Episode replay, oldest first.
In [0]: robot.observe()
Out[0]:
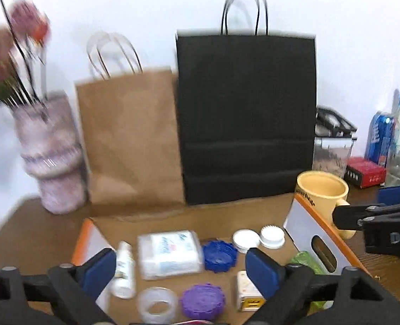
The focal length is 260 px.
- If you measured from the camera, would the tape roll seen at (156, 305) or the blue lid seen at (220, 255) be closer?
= tape roll
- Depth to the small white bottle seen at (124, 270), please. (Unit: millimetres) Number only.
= 319
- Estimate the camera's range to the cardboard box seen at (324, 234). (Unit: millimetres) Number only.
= 327
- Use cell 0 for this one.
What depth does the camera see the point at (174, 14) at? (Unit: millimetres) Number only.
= 478
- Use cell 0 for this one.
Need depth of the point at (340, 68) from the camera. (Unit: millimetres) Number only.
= 542
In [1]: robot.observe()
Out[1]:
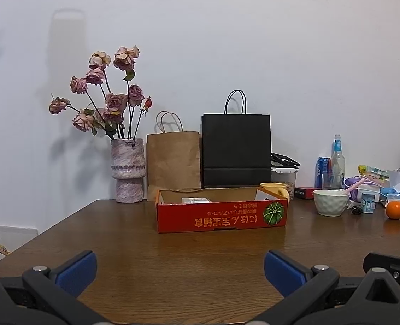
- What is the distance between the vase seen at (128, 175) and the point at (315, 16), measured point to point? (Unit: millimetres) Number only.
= 1124
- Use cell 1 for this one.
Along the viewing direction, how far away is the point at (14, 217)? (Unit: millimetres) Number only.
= 1051
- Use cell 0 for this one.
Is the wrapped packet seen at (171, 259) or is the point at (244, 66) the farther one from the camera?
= point at (244, 66)
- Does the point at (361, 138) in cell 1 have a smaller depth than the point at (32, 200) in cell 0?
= No.
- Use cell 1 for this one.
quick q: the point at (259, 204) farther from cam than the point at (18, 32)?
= No.
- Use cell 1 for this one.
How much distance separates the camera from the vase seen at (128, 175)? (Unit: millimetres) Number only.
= 937
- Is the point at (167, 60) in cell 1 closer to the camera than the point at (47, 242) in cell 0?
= No.
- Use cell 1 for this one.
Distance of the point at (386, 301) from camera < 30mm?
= No.
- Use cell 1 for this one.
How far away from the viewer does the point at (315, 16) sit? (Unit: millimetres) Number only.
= 1046
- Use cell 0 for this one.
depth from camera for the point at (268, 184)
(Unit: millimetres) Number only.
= 506
